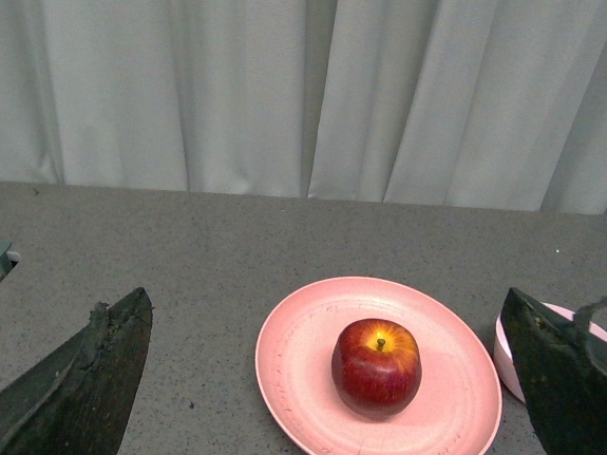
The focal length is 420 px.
wrist frame vert delta from the gripper axis to the apple @ column 376, row 371 = 20 cm down
gap fingertips the plate @ column 447, row 429 = 34 cm
the apple @ column 376, row 371 horizontal offset from tool tip = 6 cm right
